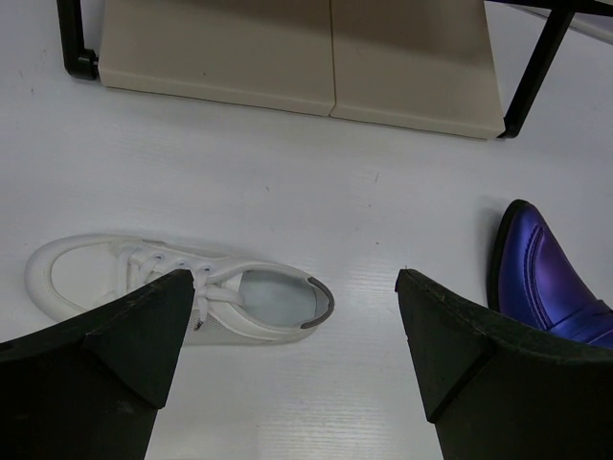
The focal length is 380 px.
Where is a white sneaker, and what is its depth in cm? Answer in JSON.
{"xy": [278, 304], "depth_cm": 36.2}
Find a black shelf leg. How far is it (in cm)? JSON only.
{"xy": [79, 59], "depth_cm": 33.1}
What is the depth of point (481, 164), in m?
0.478
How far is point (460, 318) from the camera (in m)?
0.093
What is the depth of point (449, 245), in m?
0.438
